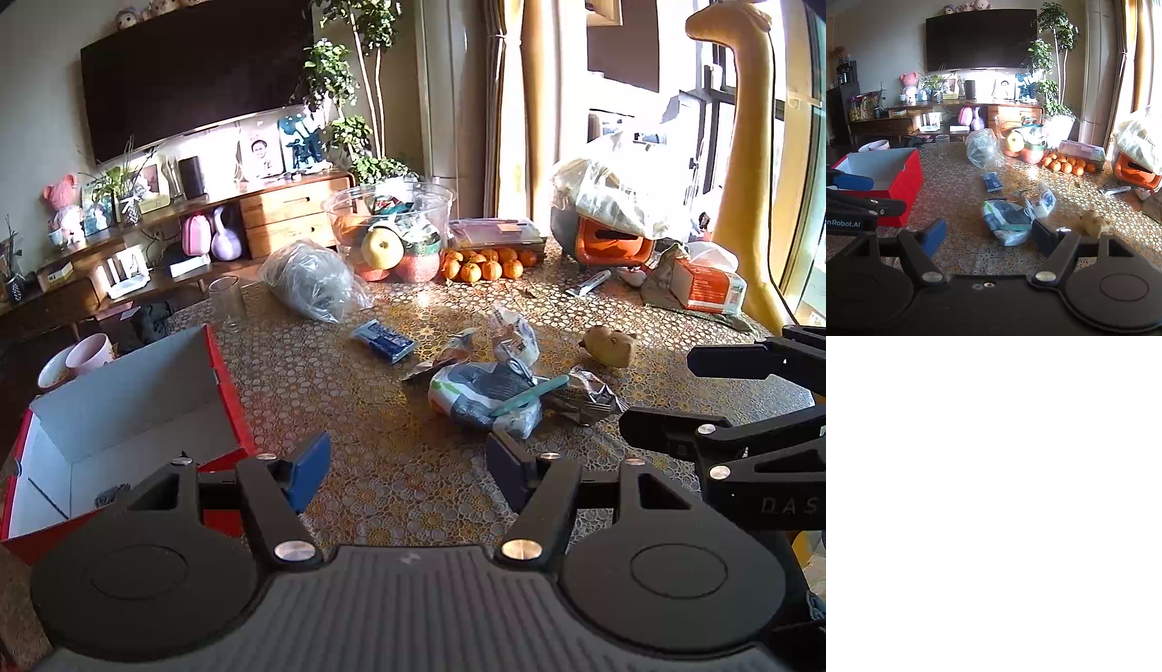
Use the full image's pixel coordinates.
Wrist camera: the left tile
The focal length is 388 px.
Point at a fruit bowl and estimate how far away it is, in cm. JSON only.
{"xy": [392, 233], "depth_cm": 60.9}
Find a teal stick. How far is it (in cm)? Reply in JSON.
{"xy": [528, 394], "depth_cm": 37.4}
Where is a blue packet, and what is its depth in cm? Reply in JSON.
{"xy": [384, 340], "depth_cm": 52.0}
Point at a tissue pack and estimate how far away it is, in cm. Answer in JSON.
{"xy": [708, 287], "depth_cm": 51.7}
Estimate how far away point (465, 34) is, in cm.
128.0
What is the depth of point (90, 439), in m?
0.361
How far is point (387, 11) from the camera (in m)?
1.212
